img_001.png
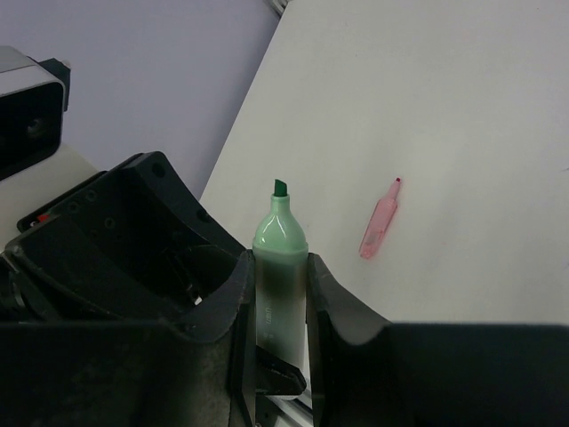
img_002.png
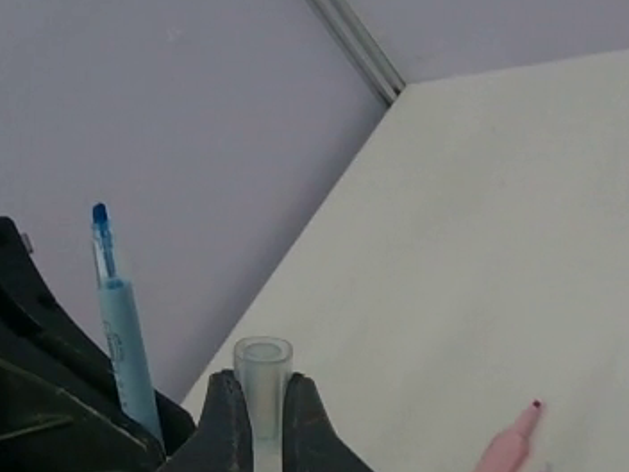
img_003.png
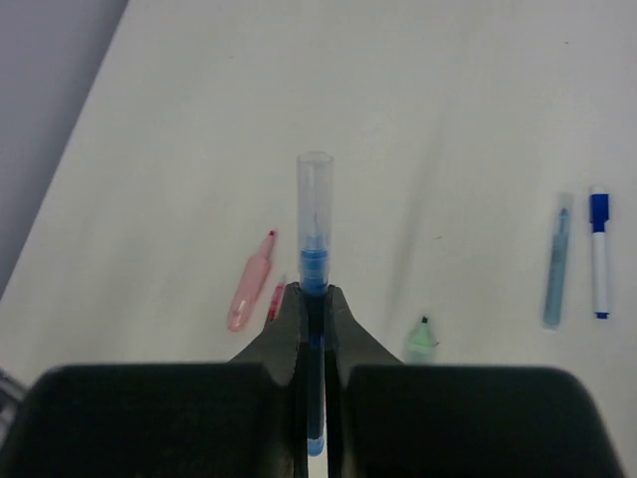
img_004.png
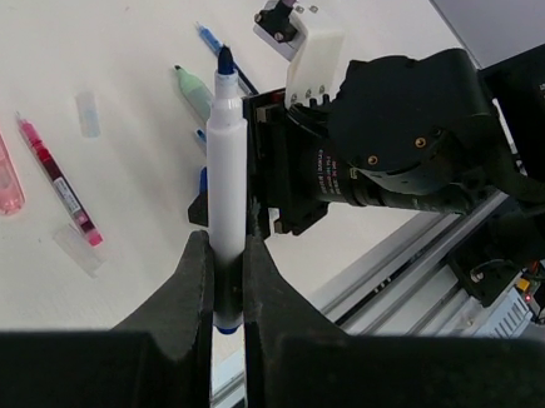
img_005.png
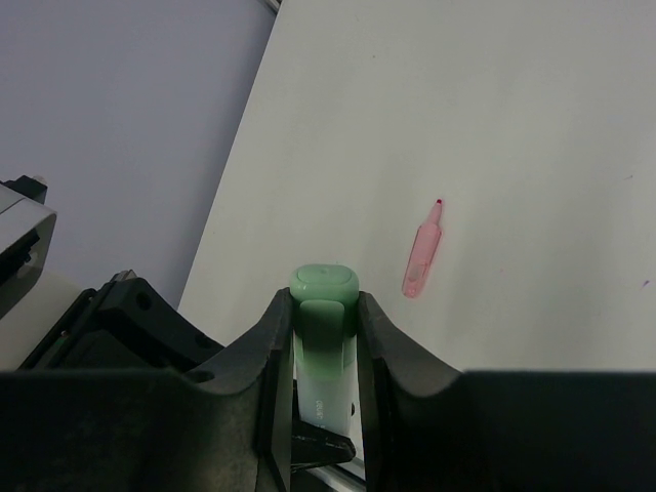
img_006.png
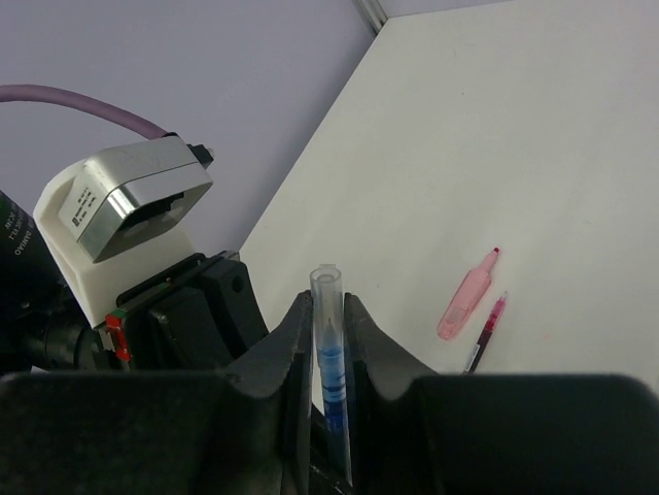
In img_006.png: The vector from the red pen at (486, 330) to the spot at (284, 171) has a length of 51.1 cm.
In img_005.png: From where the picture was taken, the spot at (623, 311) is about 34.0 cm away.
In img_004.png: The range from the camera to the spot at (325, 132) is 31.2 cm.
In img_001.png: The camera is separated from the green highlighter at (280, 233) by 13.2 cm.
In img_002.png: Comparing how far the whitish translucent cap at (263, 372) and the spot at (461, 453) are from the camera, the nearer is the whitish translucent cap at (263, 372).
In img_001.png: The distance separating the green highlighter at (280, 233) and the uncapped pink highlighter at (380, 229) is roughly 34.8 cm.
